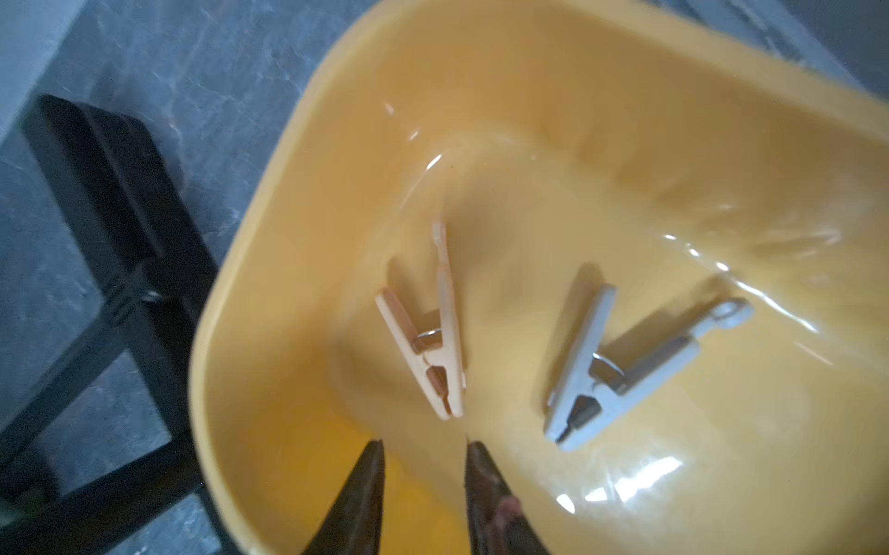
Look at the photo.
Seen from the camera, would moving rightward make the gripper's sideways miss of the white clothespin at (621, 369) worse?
No.
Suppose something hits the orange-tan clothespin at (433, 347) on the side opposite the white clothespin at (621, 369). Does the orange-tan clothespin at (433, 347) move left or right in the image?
Right.
